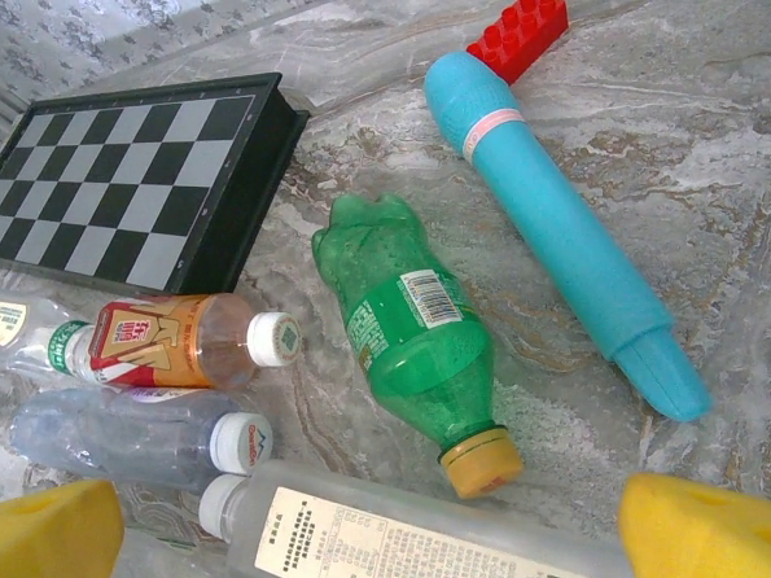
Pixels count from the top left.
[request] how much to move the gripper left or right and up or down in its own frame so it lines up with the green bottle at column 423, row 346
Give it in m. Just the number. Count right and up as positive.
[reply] 0.023, -0.032
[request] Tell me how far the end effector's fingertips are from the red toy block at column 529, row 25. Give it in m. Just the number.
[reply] 0.315
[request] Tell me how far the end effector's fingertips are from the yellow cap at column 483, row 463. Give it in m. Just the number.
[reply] 0.115
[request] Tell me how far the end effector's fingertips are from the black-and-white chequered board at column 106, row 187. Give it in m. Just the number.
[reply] 0.404
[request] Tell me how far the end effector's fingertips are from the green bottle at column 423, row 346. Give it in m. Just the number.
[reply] 0.122
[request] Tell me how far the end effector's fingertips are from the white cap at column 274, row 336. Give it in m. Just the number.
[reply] 0.186
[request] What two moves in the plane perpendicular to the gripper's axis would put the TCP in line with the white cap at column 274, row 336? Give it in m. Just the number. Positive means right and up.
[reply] -0.049, -0.055
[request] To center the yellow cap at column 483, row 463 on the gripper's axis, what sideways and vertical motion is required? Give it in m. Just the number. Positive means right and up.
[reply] 0.045, -0.065
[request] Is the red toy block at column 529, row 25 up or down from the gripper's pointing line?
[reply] up
